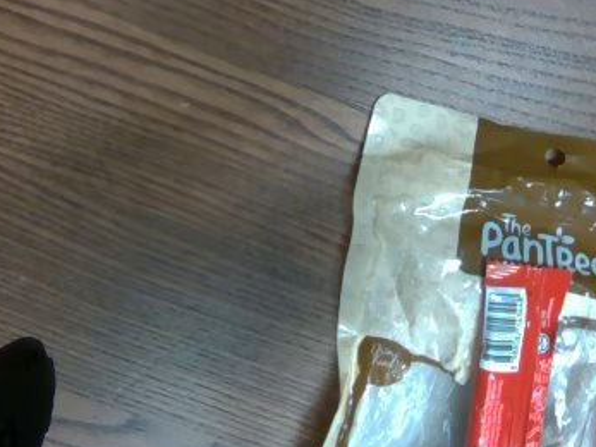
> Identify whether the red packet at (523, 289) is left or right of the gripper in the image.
right
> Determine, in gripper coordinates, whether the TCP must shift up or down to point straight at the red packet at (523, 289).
down
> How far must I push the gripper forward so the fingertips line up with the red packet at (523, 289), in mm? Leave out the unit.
101
